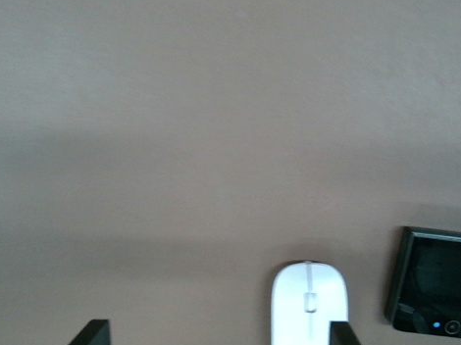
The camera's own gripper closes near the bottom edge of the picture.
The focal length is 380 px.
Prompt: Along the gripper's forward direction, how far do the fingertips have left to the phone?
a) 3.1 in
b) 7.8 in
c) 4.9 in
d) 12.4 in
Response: c

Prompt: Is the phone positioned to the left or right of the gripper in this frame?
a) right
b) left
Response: a

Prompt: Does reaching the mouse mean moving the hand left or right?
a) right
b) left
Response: a

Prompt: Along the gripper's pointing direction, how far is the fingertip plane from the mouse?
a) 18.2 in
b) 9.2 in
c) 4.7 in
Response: c

